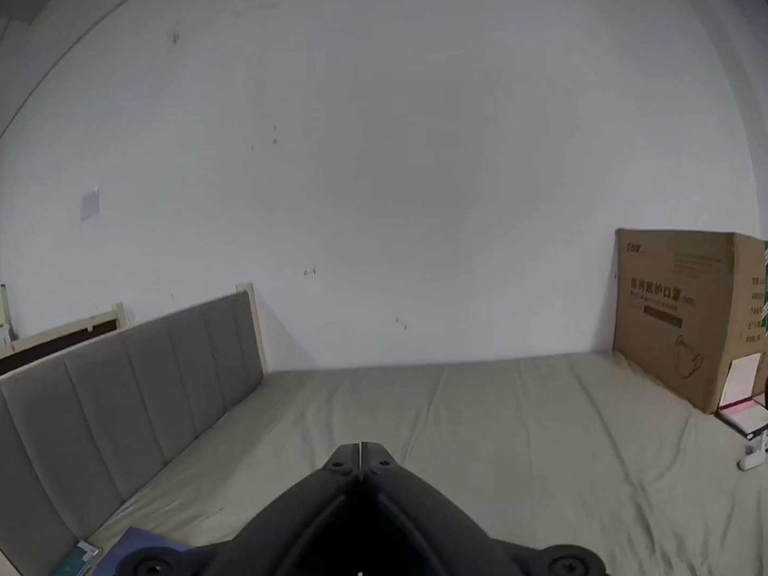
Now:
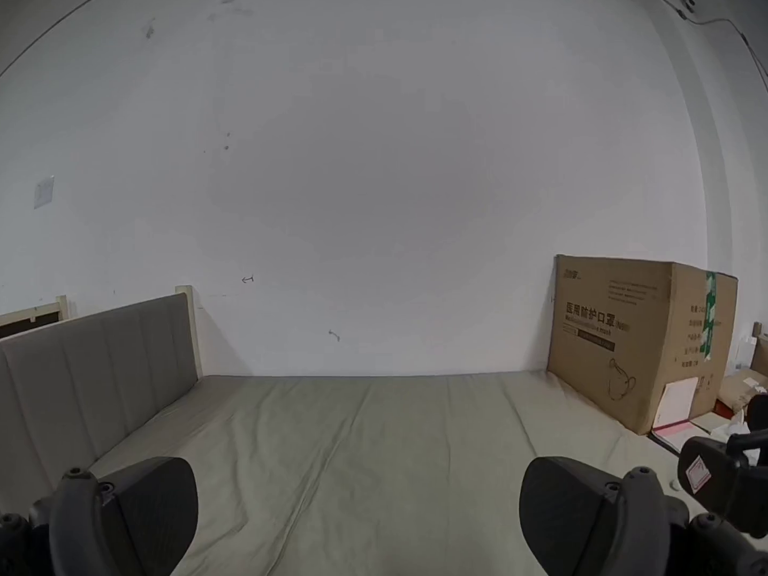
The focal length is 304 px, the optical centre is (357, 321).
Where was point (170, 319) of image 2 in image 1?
[234, 318]
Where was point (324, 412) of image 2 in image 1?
[397, 403]
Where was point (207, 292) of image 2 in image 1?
[268, 288]
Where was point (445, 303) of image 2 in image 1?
[510, 284]
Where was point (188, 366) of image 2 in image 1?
[253, 363]
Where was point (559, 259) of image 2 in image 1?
[620, 233]
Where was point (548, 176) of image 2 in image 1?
[601, 148]
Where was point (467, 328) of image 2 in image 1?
[534, 309]
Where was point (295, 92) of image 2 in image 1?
[336, 82]
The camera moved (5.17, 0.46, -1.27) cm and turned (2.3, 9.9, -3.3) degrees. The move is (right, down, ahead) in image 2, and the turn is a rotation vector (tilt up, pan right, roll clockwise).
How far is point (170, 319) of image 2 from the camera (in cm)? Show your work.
In image 1: (234, 318)
Lens distortion: too large to triangulate
Depth ≈ 95.7 cm
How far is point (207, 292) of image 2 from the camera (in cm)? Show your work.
In image 1: (268, 288)
Lens distortion: too large to triangulate
Depth ≈ 112.8 cm
